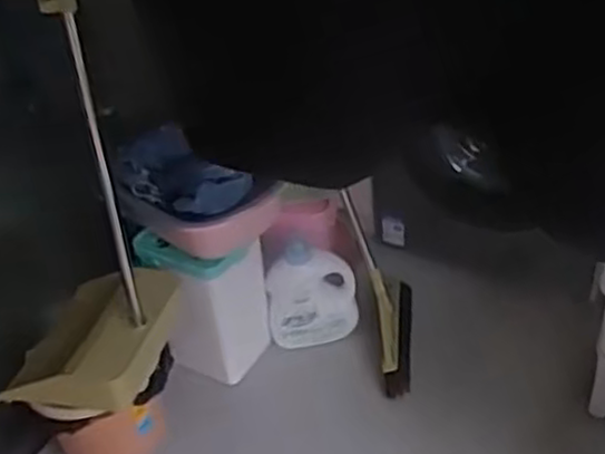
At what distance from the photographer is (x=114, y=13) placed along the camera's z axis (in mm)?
1736

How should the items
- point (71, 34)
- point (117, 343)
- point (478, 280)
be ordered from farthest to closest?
point (478, 280) → point (117, 343) → point (71, 34)

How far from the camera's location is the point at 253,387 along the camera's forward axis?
171.9cm

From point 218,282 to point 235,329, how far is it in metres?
0.128

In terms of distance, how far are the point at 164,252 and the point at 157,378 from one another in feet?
0.749

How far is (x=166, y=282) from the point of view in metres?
1.535

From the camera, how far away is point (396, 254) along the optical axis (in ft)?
6.218

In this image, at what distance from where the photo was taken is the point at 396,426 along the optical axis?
1.639 m

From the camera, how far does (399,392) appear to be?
5.391 ft

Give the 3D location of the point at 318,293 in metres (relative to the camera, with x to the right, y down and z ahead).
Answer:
(0.045, 0.139, 1.699)

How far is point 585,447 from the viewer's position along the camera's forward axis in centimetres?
151.4

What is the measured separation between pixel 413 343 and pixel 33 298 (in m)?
0.766

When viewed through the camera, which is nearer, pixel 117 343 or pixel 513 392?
pixel 117 343

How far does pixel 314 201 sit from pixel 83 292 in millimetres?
484

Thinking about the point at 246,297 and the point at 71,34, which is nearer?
the point at 71,34

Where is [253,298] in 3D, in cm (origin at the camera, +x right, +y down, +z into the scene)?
(-8.3, 13.5, 159.3)

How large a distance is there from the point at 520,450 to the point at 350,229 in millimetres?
643

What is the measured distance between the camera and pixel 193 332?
161.9 cm

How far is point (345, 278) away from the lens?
1.733 meters

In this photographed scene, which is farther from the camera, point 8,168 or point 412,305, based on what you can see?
point 412,305

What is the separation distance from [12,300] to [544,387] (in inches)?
41.83

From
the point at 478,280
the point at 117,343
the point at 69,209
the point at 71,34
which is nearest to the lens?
the point at 71,34

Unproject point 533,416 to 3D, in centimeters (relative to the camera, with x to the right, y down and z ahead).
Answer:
(48.0, 39.2, 156.8)
